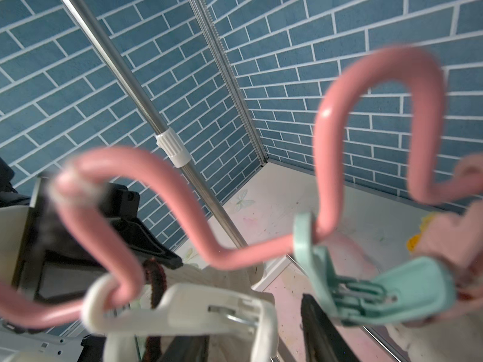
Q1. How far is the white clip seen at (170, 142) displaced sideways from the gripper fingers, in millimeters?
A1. left: 114

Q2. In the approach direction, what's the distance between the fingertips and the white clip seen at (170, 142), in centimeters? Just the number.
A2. 21.6

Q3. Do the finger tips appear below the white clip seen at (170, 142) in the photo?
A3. yes

